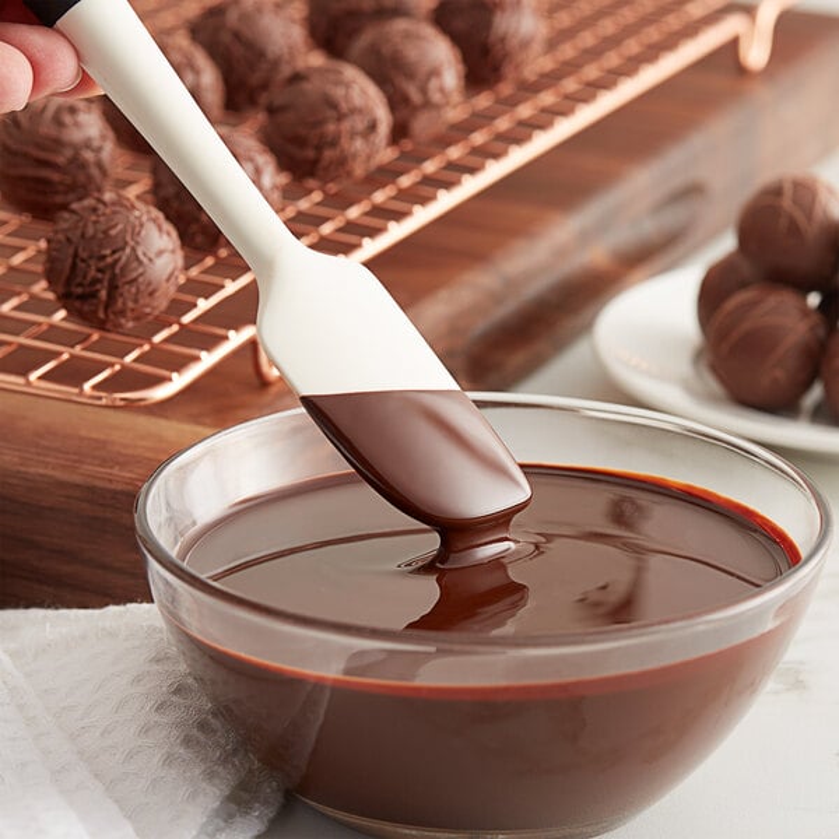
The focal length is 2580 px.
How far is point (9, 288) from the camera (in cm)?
77.8
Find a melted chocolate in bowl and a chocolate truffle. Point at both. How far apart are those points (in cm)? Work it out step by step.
Melted chocolate in bowl: at (515, 596), depth ~ 54.4 cm
Chocolate truffle: at (113, 260), depth ~ 73.0 cm
Difference across the image ~ 13.4 cm
Depth difference = 73.0 - 54.4 = 18.6 cm
Straight-line distance = sqrt(difference across the image**2 + depth difference**2) = sqrt(13.4**2 + 18.6**2) = 22.9 cm
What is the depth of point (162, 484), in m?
0.572
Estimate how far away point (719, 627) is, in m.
0.516
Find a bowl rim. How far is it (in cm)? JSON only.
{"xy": [515, 642], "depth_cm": 49.8}
